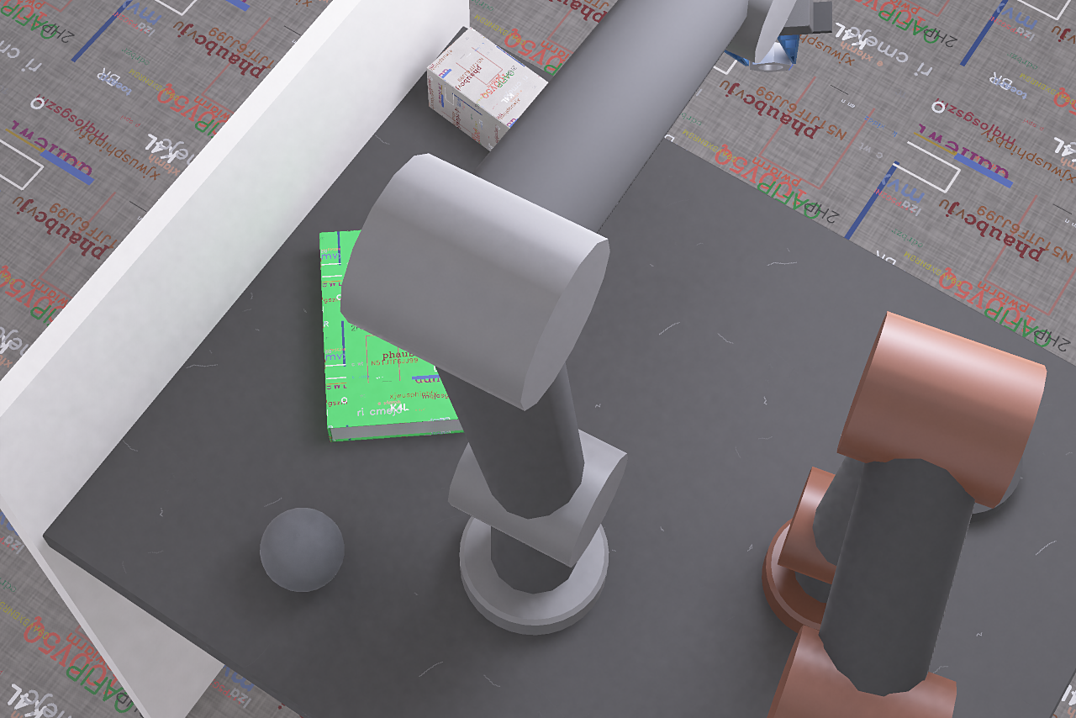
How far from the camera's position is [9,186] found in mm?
2540

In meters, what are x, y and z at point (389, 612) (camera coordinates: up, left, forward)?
(-0.218, 0.127, 1.550)

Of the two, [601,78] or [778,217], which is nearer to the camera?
[601,78]

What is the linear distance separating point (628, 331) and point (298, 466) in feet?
1.07

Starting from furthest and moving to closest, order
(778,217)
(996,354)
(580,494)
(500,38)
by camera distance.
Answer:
1. (500,38)
2. (778,217)
3. (580,494)
4. (996,354)

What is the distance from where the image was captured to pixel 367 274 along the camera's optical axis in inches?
35.41

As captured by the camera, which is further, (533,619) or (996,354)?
(533,619)

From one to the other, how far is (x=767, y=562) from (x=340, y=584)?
14.49 inches

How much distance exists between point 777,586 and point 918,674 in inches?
20.55

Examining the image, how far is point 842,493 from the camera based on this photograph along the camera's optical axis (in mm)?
1231

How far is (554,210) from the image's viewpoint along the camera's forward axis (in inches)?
37.04

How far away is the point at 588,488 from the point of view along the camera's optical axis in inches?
52.67

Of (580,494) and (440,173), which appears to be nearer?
(440,173)

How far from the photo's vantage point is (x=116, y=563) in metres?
1.56

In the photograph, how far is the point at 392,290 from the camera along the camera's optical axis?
0.90 metres

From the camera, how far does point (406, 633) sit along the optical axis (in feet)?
5.06

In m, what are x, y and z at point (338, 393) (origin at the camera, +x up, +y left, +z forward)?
(-0.030, 0.178, 1.604)

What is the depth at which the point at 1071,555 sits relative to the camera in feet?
5.20

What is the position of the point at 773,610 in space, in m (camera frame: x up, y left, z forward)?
(-0.217, -0.203, 1.551)

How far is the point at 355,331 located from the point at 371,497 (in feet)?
0.50

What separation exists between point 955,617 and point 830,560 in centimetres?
19.9

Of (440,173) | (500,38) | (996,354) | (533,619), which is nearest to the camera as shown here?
(440,173)

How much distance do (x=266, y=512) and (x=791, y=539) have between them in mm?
467
